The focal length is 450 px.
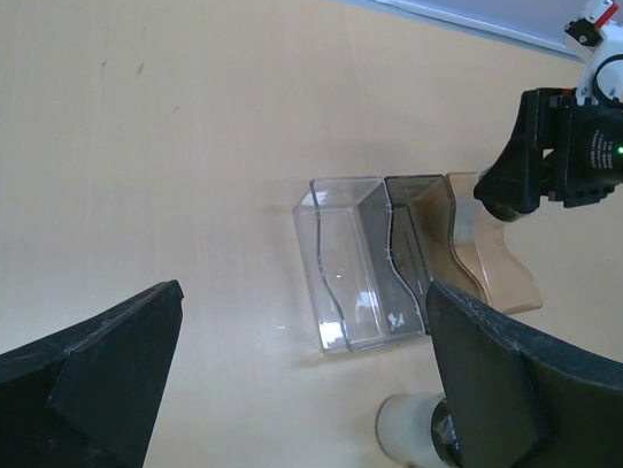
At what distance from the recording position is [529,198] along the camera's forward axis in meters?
0.41

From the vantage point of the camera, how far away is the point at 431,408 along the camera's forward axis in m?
0.37

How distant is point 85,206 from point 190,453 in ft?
0.75

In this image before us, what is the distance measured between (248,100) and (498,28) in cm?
47.3

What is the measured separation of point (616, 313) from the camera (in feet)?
1.99

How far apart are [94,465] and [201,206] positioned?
0.35 m

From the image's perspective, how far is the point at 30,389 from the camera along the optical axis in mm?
74

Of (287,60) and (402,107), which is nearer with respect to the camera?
(287,60)

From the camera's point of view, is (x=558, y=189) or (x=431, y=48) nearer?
(x=558, y=189)

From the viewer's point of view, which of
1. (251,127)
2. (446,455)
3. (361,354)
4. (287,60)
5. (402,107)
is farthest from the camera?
(402,107)

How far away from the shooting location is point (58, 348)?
0.09 meters

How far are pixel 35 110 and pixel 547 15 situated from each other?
745 mm

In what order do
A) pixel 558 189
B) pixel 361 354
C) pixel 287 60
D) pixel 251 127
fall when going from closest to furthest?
pixel 558 189
pixel 361 354
pixel 251 127
pixel 287 60

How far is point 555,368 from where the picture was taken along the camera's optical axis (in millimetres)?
74

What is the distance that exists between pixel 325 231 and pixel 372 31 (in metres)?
0.31

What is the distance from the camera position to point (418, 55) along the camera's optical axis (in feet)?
2.05

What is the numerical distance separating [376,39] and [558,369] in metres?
0.60

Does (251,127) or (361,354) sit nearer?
(361,354)

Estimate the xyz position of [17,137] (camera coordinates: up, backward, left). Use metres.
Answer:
(0.084, -0.394, 0.255)

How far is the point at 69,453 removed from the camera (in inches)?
3.37

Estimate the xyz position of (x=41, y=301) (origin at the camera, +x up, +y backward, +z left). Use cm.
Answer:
(-5.4, -36.0, 21.5)

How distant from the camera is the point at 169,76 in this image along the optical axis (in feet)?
1.54

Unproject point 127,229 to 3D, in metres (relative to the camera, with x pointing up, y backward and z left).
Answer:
(0.004, -0.403, 0.164)
